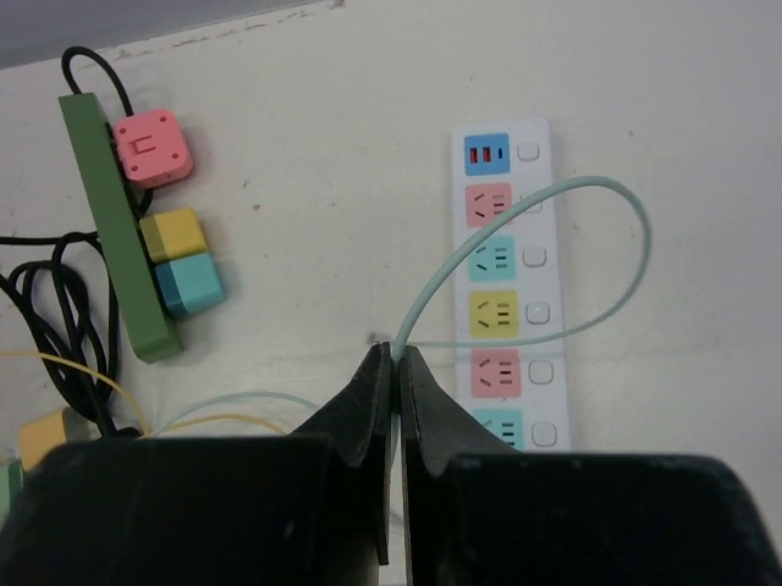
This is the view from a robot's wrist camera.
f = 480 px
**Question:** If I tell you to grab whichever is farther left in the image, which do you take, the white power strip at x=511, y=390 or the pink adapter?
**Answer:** the pink adapter

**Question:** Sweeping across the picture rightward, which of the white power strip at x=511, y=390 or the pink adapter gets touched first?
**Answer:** the pink adapter

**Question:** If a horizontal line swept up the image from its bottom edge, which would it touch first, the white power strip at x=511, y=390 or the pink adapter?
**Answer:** the white power strip

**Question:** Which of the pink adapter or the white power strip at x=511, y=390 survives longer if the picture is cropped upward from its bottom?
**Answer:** the pink adapter

